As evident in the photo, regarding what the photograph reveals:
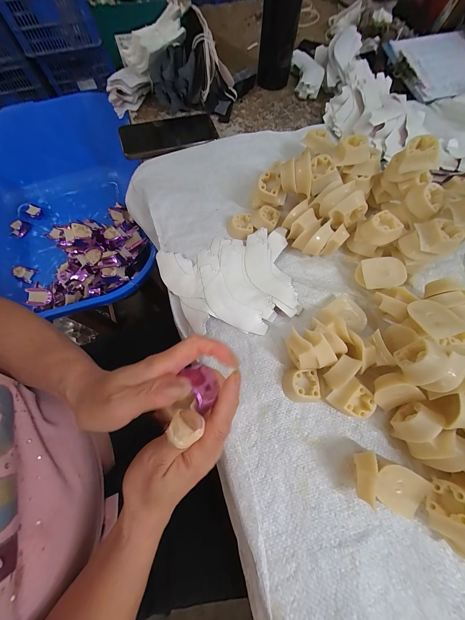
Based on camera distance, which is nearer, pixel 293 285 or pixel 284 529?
pixel 284 529

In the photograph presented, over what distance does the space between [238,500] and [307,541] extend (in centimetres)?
7.0

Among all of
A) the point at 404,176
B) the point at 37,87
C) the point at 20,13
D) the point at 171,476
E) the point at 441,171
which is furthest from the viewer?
the point at 37,87

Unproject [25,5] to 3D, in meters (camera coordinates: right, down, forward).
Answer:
(-0.885, -1.304, 0.986)

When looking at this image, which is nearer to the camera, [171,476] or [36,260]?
[171,476]

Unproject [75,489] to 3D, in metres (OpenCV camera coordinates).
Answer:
(-0.151, 0.172, 0.221)

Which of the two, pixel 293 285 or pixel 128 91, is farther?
pixel 128 91

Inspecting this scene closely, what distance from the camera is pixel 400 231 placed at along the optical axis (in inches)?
10.68

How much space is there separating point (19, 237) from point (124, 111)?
1.555ft

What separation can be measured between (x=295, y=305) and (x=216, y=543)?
1.475 ft

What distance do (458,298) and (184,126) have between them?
0.508 metres

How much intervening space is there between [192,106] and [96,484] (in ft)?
2.009

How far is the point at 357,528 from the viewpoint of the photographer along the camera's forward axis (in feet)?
0.708

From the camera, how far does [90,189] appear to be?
0.695 meters

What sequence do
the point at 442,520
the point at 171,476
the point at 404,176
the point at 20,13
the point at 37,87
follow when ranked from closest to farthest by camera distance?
the point at 171,476 < the point at 442,520 < the point at 404,176 < the point at 20,13 < the point at 37,87

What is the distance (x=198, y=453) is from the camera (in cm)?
16.3

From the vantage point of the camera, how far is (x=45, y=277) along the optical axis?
0.598 m

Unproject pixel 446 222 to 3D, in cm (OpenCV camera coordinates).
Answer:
(23.8, -9.7, 25.6)

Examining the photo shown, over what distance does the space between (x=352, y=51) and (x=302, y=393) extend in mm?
670

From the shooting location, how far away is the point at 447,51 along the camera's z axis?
476 mm

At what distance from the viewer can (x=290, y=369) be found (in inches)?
10.48

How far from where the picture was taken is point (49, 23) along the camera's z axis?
3.415 feet

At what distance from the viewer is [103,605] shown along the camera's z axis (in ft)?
0.533
